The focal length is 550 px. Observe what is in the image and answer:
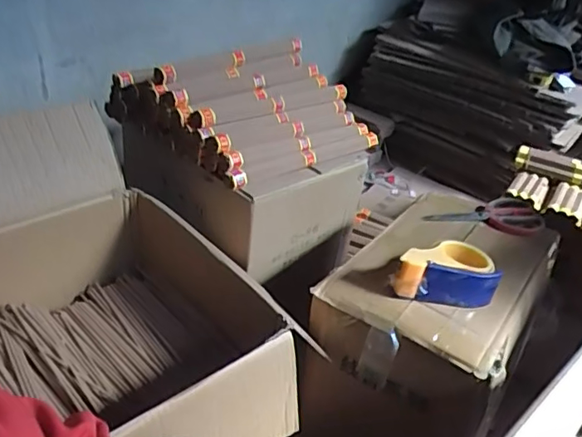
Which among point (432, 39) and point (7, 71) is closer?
point (7, 71)

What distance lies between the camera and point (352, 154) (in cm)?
106.5

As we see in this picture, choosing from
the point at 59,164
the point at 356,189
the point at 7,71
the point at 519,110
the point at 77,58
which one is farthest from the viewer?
the point at 519,110

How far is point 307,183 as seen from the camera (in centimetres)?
100.8

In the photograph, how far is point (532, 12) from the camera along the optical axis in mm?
1676

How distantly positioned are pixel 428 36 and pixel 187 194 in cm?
115.7

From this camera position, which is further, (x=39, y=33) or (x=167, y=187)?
(x=39, y=33)

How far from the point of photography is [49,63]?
1.32 meters

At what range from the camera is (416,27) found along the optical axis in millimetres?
1918

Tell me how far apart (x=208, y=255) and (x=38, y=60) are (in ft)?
2.53

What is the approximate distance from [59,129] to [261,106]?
34.8 cm

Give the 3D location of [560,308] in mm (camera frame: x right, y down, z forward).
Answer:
(651, 217, 1328)

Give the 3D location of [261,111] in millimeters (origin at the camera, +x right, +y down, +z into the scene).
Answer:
(-53, -195, 1007)

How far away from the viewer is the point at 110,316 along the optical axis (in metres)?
0.91

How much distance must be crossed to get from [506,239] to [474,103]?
0.96m

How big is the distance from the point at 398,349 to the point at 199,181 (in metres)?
0.47

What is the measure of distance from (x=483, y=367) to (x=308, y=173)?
1.532ft

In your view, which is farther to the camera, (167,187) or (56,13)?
(56,13)

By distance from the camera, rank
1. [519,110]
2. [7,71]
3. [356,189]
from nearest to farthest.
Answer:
[356,189]
[7,71]
[519,110]

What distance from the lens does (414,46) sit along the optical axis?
6.143ft

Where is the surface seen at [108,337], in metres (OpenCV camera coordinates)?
(-0.284, 0.185, 0.856)

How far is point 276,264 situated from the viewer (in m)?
1.05

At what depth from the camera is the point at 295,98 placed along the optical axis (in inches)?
41.75
